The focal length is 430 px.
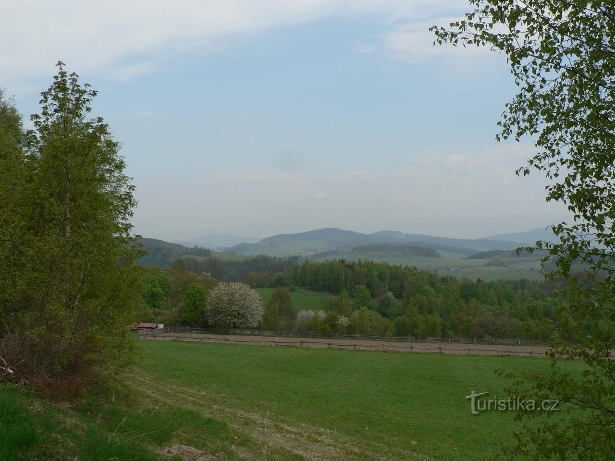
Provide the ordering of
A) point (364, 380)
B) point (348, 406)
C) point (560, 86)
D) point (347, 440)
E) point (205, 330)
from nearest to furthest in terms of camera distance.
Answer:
1. point (560, 86)
2. point (347, 440)
3. point (348, 406)
4. point (364, 380)
5. point (205, 330)

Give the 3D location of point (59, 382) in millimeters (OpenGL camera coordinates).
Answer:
(-6177, -3804, -10727)

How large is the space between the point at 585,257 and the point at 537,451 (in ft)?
8.90

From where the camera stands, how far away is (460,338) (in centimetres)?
5881

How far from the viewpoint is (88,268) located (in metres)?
12.9

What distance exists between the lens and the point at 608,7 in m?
6.12

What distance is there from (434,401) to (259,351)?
18984 mm

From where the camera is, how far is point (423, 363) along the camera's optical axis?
35938 millimetres

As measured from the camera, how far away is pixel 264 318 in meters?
68.5

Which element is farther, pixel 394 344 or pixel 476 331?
pixel 476 331

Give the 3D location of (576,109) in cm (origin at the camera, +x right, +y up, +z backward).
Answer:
(396, 178, -633)

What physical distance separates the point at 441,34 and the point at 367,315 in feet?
210

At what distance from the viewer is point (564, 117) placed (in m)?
6.45

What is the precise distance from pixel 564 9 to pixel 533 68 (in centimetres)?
90

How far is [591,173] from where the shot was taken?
6059 mm

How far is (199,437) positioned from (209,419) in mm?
2739

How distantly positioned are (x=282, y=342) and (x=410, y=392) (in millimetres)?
24132

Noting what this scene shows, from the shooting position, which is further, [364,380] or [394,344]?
[394,344]

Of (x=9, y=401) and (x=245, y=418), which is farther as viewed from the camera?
(x=245, y=418)

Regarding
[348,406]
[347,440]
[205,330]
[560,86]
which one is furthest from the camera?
[205,330]

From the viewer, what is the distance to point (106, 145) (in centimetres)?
1423

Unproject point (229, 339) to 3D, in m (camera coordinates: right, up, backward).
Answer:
(-8.93, -12.45, -49.19)

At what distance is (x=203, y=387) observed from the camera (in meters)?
22.4
